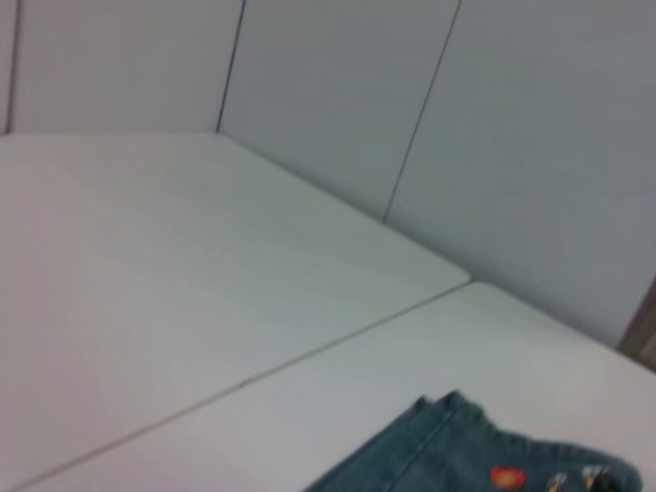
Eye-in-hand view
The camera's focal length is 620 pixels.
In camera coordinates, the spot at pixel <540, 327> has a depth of 822 mm.
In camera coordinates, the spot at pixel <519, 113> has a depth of 870 mm.
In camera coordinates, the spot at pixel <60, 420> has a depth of 452 mm.
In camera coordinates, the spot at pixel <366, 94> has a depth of 1011 mm.
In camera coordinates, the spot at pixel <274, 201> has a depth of 978 mm.
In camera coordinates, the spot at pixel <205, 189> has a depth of 946 mm.
